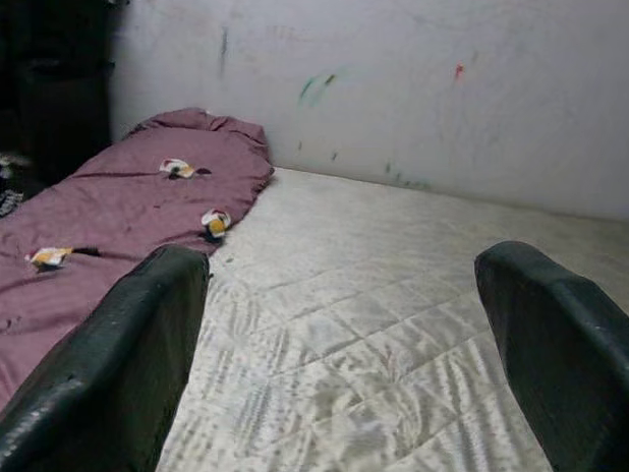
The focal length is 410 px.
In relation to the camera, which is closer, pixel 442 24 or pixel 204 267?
pixel 204 267

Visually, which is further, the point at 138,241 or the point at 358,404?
the point at 138,241

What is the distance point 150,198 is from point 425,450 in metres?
0.77

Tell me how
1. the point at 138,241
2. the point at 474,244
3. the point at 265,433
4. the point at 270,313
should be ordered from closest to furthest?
the point at 265,433 < the point at 270,313 < the point at 138,241 < the point at 474,244

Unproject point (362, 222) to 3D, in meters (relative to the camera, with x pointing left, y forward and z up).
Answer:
(-0.125, 1.062, 0.035)

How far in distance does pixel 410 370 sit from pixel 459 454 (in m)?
0.14

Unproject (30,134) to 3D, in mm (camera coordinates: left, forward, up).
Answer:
(723, 1050, 257)

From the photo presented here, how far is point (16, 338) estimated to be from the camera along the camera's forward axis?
548 millimetres

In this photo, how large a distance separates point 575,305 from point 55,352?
0.08 metres

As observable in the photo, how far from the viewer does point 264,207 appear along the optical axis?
42.00 inches

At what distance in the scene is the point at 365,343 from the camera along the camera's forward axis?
2.165 ft

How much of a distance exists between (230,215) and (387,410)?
572 millimetres

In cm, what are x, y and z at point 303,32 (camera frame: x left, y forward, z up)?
(3.1, 119.5, 59.3)

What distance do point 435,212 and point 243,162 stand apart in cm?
56.4

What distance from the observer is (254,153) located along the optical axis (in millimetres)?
1218

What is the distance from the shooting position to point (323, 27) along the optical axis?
1184 mm

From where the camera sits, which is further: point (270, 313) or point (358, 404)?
point (270, 313)

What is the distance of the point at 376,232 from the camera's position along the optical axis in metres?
1.02

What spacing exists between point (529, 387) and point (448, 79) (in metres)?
1.27

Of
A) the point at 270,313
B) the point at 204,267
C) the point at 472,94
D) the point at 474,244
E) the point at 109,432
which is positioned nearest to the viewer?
the point at 109,432

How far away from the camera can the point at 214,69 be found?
1.26 meters

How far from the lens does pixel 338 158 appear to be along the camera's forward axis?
1337mm

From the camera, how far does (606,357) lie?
6.1 cm
